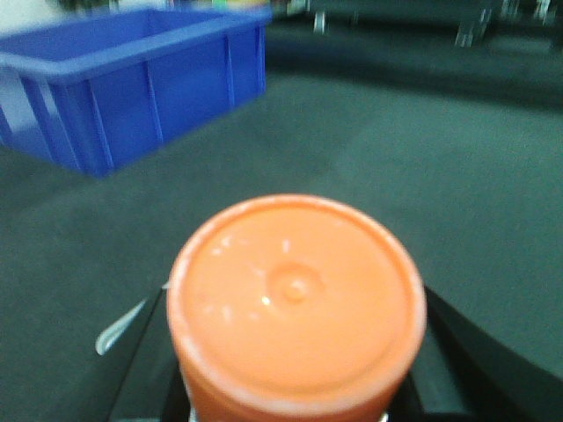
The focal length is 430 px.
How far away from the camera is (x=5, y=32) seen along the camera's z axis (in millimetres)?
687

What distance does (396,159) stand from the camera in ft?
2.167

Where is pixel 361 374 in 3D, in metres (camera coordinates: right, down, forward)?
(0.013, 0.029, 0.070)

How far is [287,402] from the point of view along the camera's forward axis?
0.218 ft

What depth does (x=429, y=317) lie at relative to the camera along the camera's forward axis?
0.092m

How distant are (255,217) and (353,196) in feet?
1.624

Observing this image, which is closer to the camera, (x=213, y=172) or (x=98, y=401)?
(x=98, y=401)

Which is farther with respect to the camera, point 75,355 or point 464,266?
point 464,266

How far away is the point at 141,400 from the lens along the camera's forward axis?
72mm

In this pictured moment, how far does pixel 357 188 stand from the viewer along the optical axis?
1.949 ft

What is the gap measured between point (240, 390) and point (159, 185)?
584mm

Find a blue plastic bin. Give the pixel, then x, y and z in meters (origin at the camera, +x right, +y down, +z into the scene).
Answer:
(133,79), at (-0.210, -0.167, 0.624)

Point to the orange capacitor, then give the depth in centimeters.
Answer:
(295,303), 8.1 centimeters

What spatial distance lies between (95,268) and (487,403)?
1.539 feet

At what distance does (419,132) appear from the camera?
743 mm

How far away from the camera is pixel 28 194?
0.611m

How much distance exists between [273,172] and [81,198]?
0.269 metres

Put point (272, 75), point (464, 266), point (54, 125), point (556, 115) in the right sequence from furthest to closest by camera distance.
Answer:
point (272, 75), point (556, 115), point (54, 125), point (464, 266)

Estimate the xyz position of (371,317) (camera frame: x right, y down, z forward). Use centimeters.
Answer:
(1.7, 2.2, 7.9)
